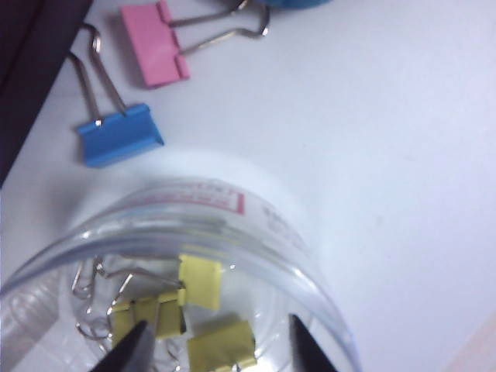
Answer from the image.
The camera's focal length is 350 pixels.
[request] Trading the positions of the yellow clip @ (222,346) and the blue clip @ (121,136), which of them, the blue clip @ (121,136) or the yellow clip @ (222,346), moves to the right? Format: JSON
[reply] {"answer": "the blue clip"}
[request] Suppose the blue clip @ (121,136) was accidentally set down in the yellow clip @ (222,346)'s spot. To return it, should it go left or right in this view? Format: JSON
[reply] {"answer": "left"}
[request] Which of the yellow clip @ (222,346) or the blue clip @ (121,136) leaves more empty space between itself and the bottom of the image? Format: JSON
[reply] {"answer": "the blue clip"}
